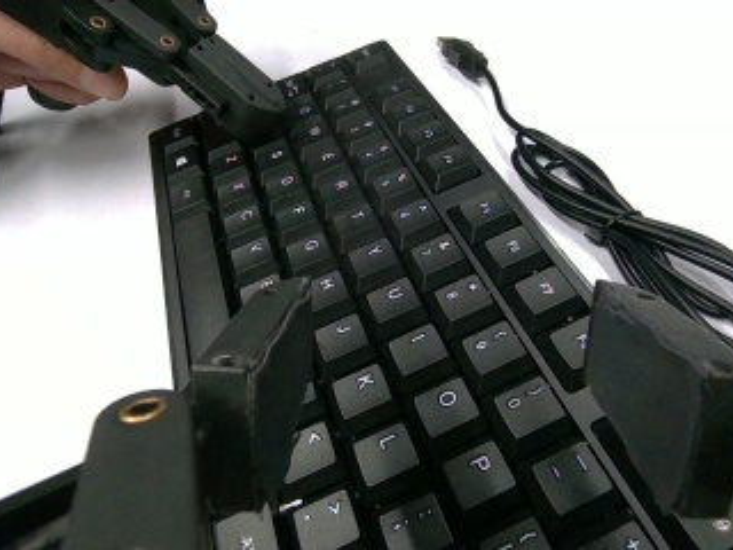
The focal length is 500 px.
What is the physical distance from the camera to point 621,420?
82 mm

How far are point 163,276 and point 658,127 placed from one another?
0.688 feet

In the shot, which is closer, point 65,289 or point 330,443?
point 330,443

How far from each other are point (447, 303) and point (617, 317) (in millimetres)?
68

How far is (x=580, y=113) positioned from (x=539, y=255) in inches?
4.14

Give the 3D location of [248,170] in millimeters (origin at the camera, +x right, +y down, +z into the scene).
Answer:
(-49, -43, 211)

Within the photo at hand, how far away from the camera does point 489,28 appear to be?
278 mm

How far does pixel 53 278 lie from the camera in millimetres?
223

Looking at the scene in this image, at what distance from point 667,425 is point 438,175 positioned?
0.417 ft

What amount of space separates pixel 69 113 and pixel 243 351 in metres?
0.306

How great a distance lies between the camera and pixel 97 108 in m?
0.306

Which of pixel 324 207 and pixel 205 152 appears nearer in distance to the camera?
pixel 324 207

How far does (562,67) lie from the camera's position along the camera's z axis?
0.793ft

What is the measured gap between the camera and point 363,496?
12.5 cm

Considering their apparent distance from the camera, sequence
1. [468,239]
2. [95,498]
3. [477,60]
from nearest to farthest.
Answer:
[95,498], [468,239], [477,60]

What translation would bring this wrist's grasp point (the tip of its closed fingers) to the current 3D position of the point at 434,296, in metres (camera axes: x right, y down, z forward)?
(0.004, 0.000, 0.040)

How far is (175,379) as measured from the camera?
15.9cm

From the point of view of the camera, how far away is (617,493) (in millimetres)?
109

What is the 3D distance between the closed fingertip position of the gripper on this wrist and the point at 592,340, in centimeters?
3.4

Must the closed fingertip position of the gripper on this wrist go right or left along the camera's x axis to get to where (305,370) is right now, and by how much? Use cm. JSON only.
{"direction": "left", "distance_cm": 2.7}

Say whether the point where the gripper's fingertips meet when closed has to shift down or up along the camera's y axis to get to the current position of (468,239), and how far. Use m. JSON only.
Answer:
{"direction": "up", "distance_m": 0.018}

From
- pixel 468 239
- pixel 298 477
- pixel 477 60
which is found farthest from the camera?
pixel 477 60

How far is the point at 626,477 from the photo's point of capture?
11.1 centimetres

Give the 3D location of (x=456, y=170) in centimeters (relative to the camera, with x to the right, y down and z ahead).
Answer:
(3.3, -3.8, 18.1)

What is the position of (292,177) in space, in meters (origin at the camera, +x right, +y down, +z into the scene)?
(-0.029, -0.039, 0.202)

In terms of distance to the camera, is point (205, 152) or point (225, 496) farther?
point (205, 152)

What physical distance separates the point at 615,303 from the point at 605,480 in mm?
50
